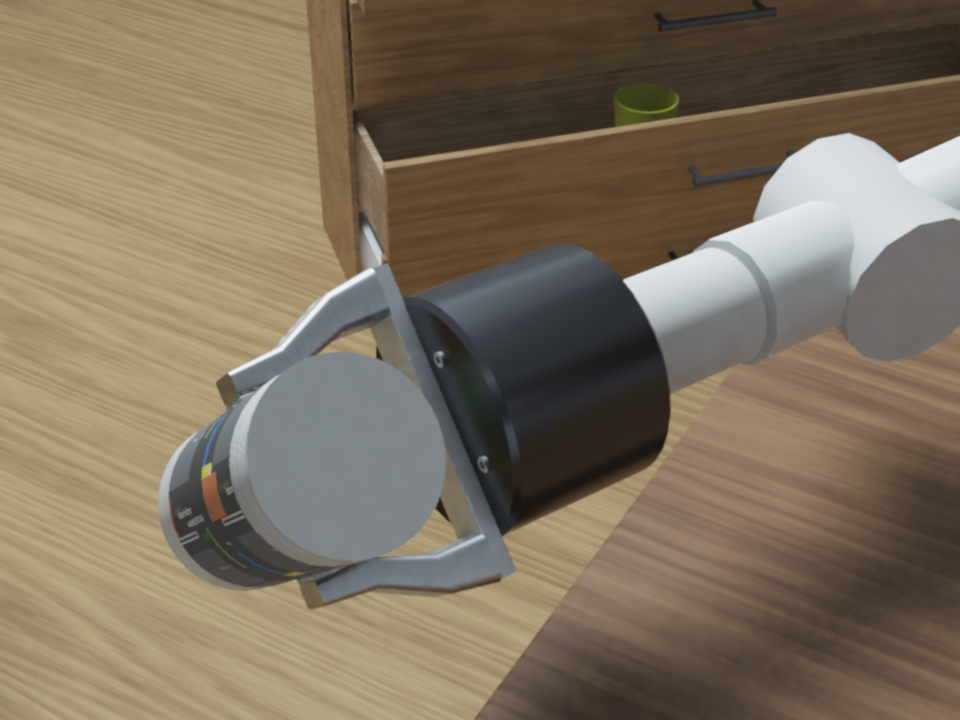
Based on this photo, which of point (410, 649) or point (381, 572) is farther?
point (410, 649)

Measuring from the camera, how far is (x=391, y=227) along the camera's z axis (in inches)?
60.89

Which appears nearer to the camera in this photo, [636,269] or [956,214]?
[956,214]

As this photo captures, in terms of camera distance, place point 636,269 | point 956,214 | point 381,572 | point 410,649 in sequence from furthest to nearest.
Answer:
point 636,269, point 410,649, point 956,214, point 381,572

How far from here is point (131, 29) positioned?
240.4cm

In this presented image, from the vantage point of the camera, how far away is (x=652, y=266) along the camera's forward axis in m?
1.729

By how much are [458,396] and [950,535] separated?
0.229 metres

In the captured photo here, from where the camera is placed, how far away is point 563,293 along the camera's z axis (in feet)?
1.429

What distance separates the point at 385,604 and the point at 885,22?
942 mm

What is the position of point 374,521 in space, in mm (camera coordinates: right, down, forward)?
(-26, 40, 357)

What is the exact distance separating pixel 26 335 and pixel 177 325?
177 millimetres

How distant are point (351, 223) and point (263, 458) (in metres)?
1.366

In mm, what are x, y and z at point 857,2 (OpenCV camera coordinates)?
(449, -425, 1710)

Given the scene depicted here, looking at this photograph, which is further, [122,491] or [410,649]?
[122,491]

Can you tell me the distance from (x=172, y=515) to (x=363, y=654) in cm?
92.8

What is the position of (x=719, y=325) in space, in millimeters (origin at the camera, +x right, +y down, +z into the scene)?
(79, -11, 475)

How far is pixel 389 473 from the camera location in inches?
14.25

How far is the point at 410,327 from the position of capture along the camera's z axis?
1.440ft

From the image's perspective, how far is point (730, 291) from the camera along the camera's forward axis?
1.574 feet

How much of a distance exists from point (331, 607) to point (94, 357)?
500 millimetres

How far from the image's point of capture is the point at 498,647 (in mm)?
1323

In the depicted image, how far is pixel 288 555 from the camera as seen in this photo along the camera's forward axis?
361mm

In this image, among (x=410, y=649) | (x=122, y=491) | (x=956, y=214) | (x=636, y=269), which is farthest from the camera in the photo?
(x=636, y=269)
